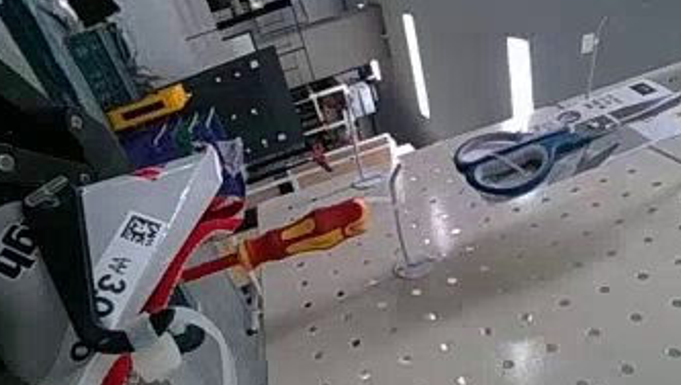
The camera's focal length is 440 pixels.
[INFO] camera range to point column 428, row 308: 32.7 centimetres.
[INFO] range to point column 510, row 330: 29.1 centimetres.
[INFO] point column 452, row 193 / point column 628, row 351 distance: 22.6 centimetres.
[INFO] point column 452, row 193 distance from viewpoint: 45.4 centimetres.
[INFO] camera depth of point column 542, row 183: 30.0 centimetres.
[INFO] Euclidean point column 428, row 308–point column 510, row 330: 6.0 centimetres.
